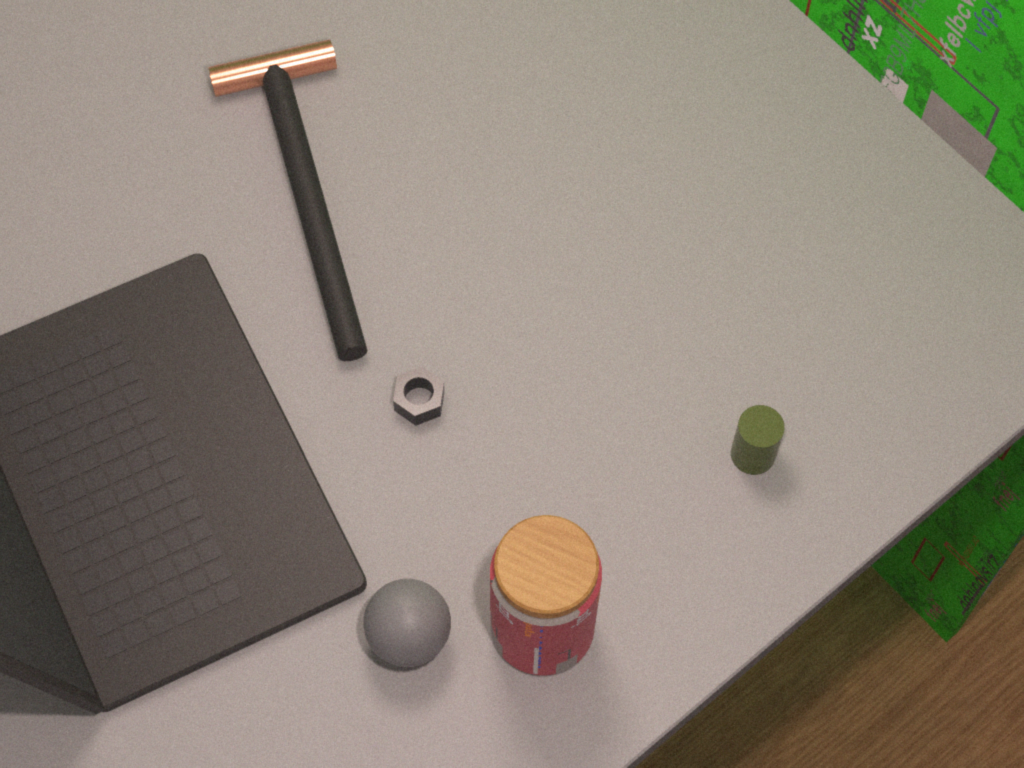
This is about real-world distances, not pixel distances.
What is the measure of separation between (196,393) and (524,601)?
1.216ft

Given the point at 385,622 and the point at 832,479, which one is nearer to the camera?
the point at 385,622

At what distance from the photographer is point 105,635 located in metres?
1.496

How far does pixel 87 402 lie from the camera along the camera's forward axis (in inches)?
62.24

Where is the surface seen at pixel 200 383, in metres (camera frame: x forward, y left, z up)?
(1.589, 0.254, 0.000)

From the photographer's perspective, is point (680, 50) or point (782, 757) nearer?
point (680, 50)

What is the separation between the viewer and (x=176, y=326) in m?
1.611

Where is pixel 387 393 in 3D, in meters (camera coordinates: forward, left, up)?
(1.600, 0.102, -0.008)

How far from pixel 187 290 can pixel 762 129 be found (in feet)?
1.704

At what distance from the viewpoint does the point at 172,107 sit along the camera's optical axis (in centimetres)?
171.8

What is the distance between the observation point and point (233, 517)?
1539mm

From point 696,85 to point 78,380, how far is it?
0.598 m

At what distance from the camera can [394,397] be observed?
1.575m

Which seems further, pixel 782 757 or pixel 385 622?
pixel 782 757

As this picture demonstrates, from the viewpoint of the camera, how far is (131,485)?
5.081 feet

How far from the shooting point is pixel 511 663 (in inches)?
58.67

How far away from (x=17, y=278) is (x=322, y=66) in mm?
323
